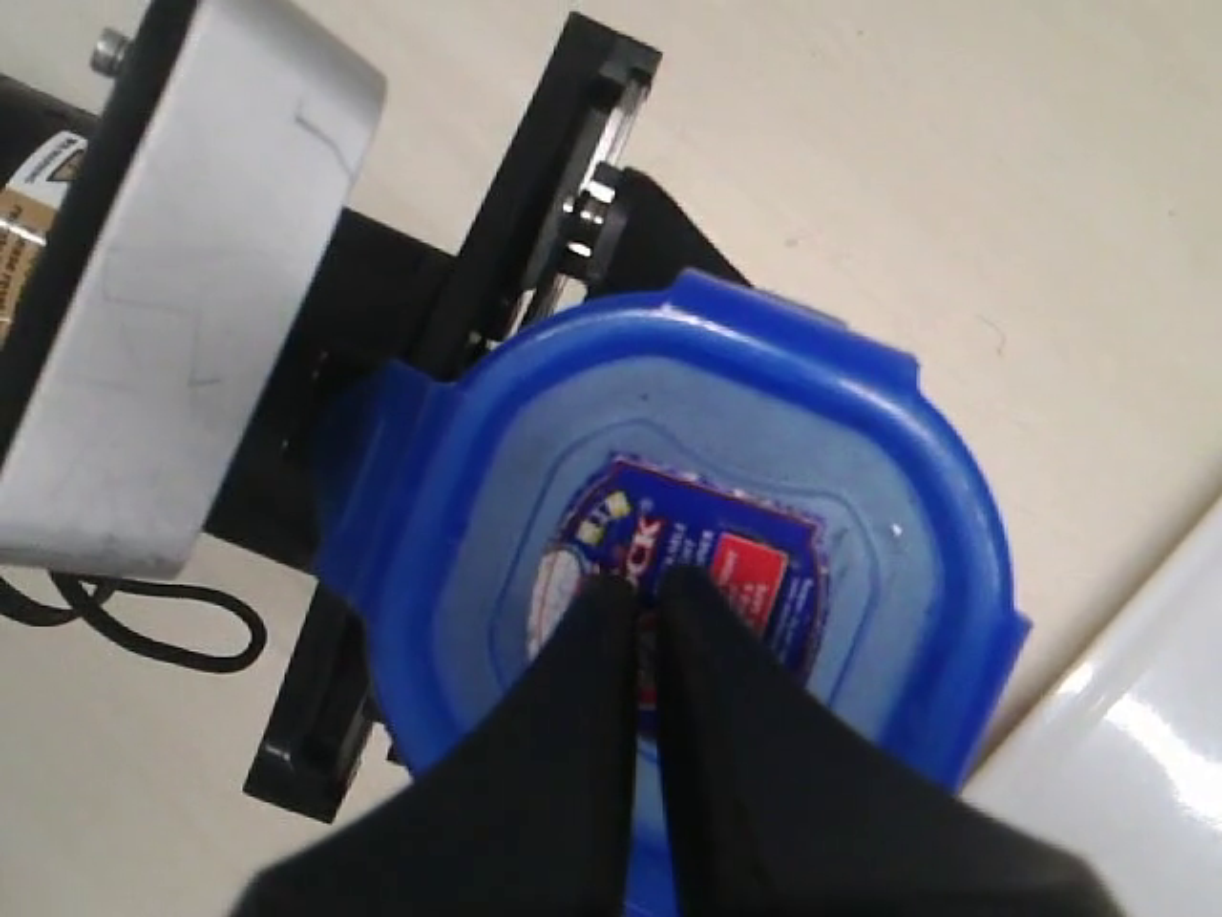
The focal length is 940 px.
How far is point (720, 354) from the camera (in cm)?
11.7
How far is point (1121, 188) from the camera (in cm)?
29.2
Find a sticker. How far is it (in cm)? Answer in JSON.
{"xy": [642, 520], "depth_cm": 11.8}
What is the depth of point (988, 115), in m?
0.30
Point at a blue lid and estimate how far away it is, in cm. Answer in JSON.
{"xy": [701, 421], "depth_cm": 11.8}
